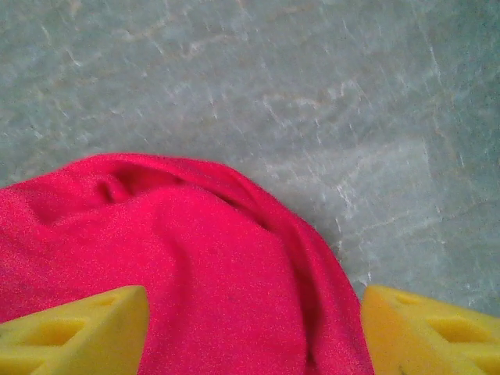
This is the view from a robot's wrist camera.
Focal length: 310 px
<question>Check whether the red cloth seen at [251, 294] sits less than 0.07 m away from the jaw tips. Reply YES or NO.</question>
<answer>NO.</answer>
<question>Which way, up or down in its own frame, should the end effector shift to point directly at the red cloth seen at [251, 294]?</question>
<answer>Down.</answer>
